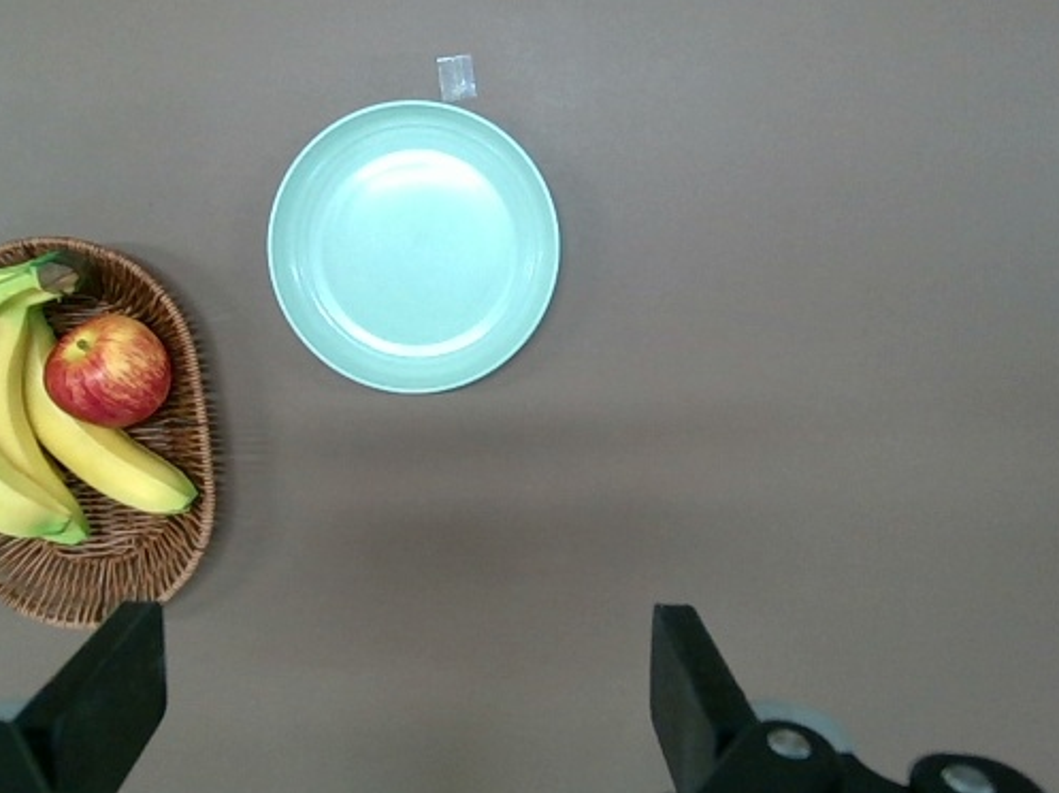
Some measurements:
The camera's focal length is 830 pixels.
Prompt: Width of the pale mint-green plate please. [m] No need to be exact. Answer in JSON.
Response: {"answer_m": 0.20}

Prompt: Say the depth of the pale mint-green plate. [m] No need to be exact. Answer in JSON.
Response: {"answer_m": 0.57}

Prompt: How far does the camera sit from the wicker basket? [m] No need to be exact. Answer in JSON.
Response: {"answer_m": 0.61}

